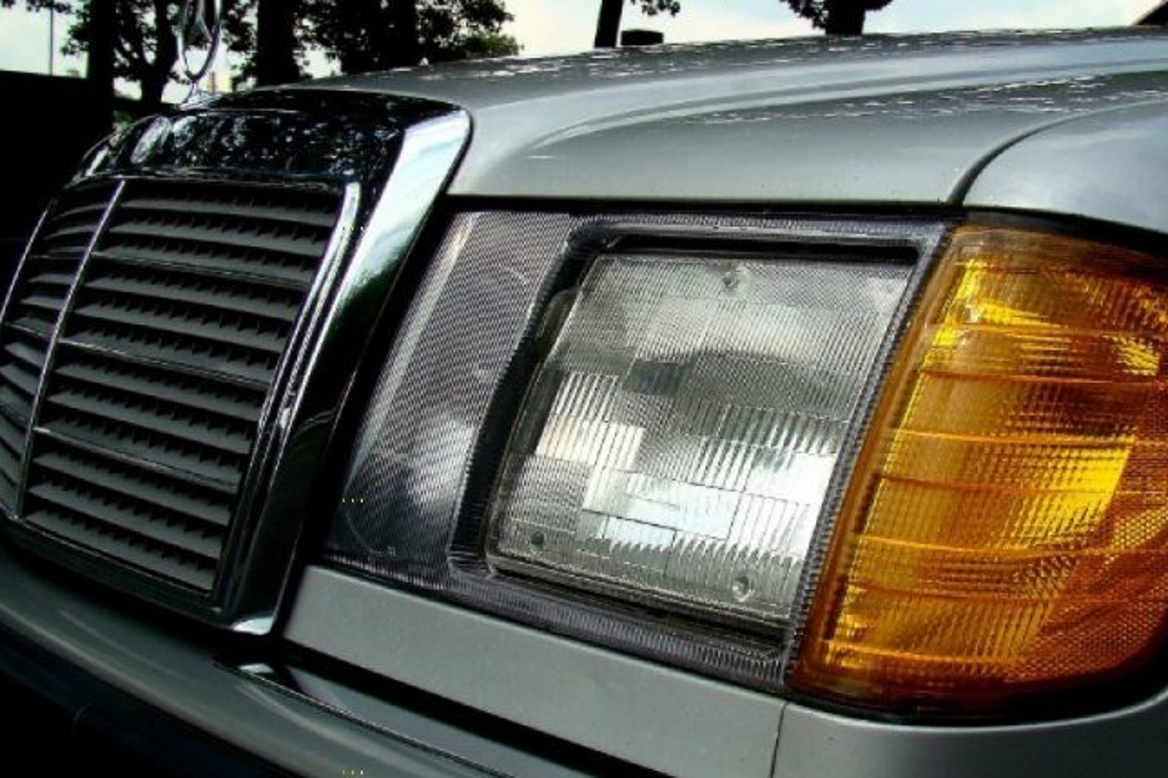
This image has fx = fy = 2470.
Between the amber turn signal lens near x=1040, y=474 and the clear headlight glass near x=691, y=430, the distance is 153 millimetres.
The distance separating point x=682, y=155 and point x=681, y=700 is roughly 229 millimetres.
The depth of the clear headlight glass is 985 millimetres.
